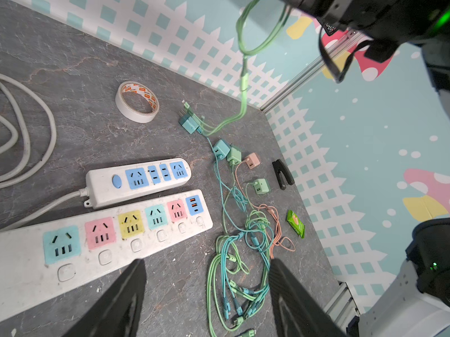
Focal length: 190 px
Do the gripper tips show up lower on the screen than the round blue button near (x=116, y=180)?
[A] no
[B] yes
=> [B] yes
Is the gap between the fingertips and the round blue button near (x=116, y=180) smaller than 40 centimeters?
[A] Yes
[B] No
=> [A] Yes
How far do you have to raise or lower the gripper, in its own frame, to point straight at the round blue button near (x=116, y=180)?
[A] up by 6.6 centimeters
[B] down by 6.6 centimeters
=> [B] down by 6.6 centimeters
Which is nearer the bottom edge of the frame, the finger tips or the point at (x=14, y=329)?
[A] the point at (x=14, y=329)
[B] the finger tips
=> [A] the point at (x=14, y=329)
